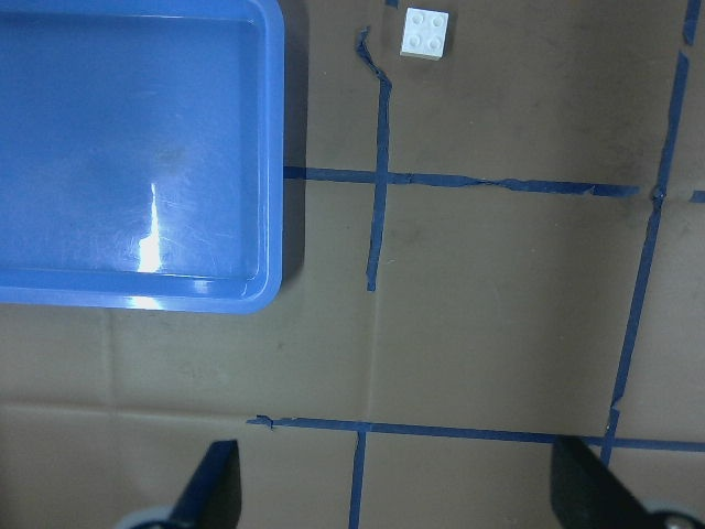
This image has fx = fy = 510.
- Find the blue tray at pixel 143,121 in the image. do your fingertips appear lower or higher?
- In the image, the fingertips appear lower than the blue tray at pixel 143,121.
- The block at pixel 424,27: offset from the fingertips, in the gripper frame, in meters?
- Measured from the fingertips in the gripper's frame, the block at pixel 424,27 lies 0.040 meters right, 0.217 meters up and 0.247 meters forward.
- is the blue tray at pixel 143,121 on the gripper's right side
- No.
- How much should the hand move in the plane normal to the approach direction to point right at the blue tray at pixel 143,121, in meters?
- Move the gripper 0.191 meters left and 0.153 meters up.
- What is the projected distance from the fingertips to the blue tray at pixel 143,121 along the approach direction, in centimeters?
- Still 28.3 centimeters.
